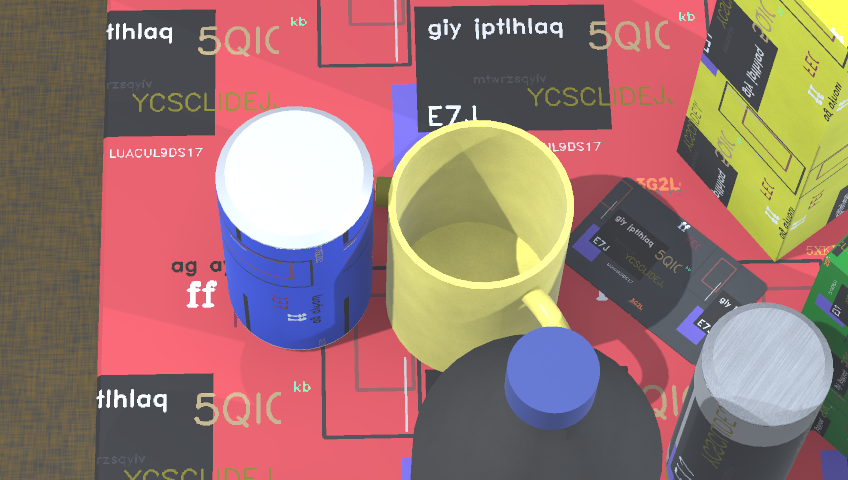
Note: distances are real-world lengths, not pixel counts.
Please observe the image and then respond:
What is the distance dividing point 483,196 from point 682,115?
0.12 m

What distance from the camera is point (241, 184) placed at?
3.396 feet

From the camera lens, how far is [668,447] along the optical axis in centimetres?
111.3

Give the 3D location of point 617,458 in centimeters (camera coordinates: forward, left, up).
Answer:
(84.2, -6.5, -7.4)

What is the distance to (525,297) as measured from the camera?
1056mm

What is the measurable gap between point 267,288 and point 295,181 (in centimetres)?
5.9

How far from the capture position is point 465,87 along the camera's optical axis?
3.916 feet

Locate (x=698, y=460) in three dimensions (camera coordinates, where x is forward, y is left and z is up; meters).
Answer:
(1.055, -0.116, -0.093)

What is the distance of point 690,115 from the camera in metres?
1.14

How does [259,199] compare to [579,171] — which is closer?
[259,199]

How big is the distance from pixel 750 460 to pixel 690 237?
16.4cm

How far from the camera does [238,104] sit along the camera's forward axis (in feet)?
3.90

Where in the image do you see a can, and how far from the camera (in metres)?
(751, 396), 0.989 metres

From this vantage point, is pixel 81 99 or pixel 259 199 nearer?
pixel 259 199

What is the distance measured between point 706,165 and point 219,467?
0.871ft

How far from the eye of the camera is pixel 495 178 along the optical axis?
111.5 centimetres

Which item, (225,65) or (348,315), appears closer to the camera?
(348,315)

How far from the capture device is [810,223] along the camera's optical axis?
1145mm
